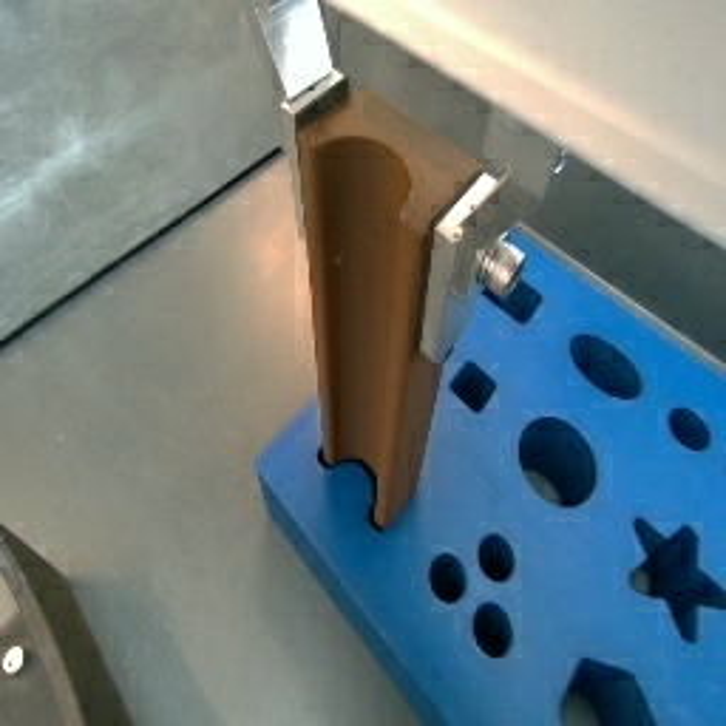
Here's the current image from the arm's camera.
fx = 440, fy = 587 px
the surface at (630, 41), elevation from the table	239 mm
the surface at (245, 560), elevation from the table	0 mm
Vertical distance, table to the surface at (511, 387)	48 mm
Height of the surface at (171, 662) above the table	0 mm
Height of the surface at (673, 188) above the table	229 mm
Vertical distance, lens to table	270 mm
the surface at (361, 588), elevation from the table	49 mm
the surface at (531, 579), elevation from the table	50 mm
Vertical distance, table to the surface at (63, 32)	103 mm
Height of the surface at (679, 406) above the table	48 mm
